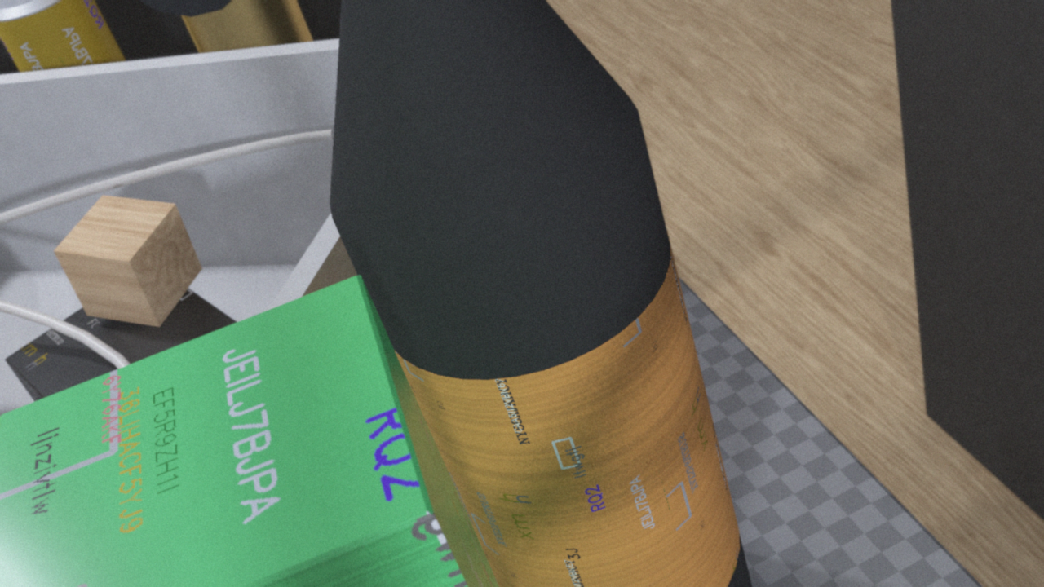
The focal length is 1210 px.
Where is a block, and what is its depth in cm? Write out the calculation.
Pixel: (130, 260)
Edges: (85, 312), (176, 208)
Size in pixels = √((176 − 85)² + (312 − 208)²) = 138 px
Real size ≈ 5.5 cm
Depth = focal length × real size / size in pixels = 1210 × 5.5 / 138 = 48.2 cm
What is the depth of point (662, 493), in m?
0.312
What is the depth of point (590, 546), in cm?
31.4
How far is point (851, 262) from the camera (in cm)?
143.3
